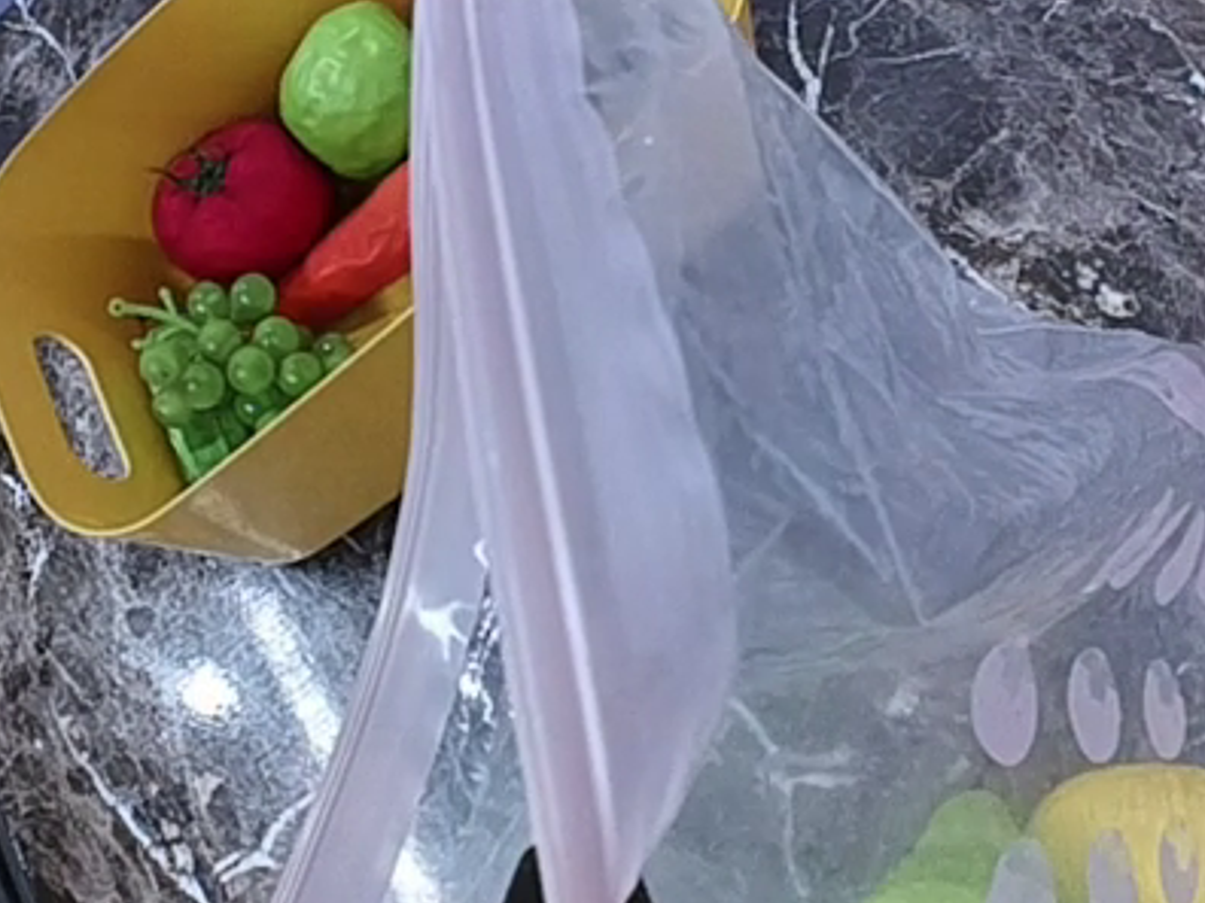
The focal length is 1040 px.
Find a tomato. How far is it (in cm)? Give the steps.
Position in the image: (241, 205)
Endpoints: (179, 267), (300, 147)
Span in the image = √((300 - 179)² + (267 - 147)²) = 170 px
True span ≈ 7.4 cm
Distance = focal length × true span / span in the image = 1040 × 7.4 / 170 = 45.3 cm
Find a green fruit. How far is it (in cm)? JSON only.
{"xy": [348, 80], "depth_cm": 40.8}
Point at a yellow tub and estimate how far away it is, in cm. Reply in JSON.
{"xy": [65, 241], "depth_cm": 43.2}
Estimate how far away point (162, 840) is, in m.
0.394
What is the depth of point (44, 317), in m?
0.411
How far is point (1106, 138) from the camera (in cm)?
37.2
